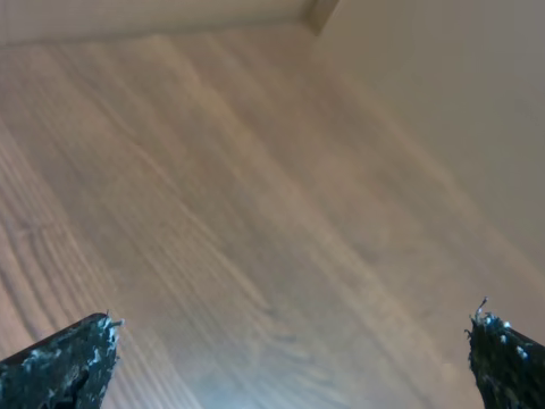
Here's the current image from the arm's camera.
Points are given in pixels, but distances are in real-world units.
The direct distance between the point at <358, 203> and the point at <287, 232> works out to 152 mm.
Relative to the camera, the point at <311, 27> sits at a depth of 865 mm.
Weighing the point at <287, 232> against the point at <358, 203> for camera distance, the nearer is the point at <287, 232>.
